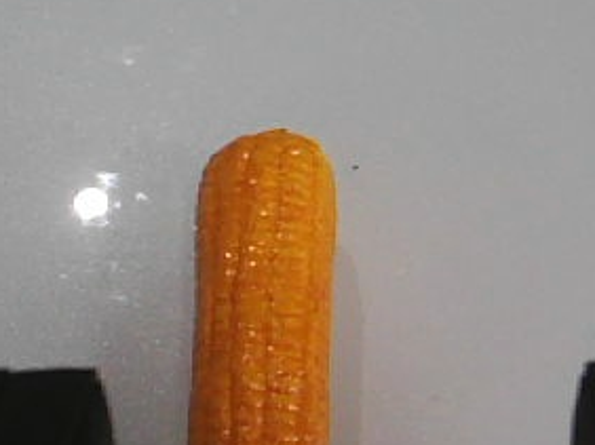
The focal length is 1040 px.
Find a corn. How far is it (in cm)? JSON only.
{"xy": [266, 192], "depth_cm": 30.8}
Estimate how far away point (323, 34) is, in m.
0.400
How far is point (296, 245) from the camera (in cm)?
30.1
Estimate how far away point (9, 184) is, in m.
0.360
